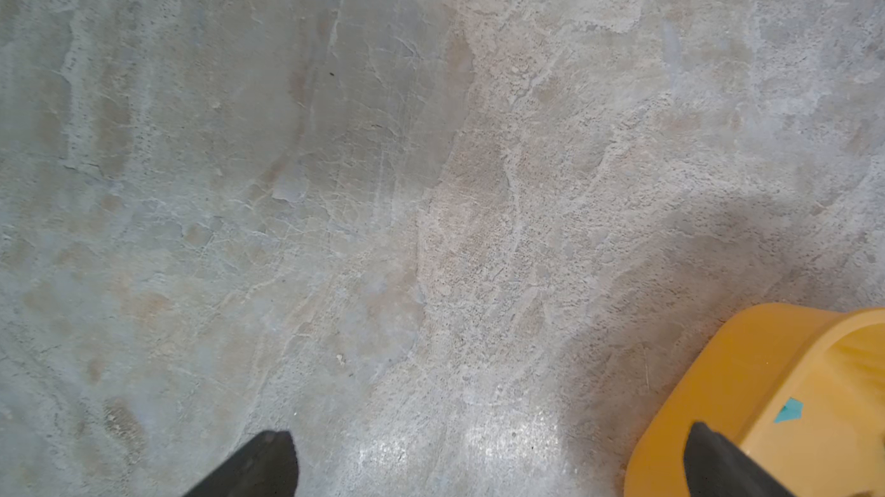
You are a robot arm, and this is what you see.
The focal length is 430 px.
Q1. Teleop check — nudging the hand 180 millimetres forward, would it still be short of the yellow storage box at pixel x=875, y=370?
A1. No.

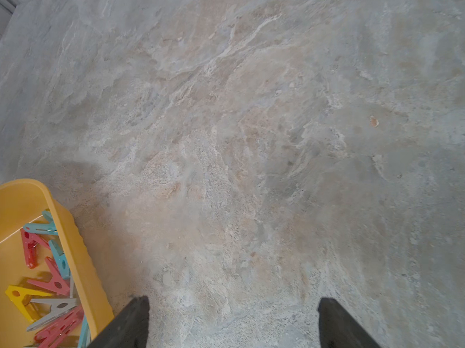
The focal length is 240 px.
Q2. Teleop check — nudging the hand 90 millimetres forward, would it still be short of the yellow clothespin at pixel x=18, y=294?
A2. Yes.

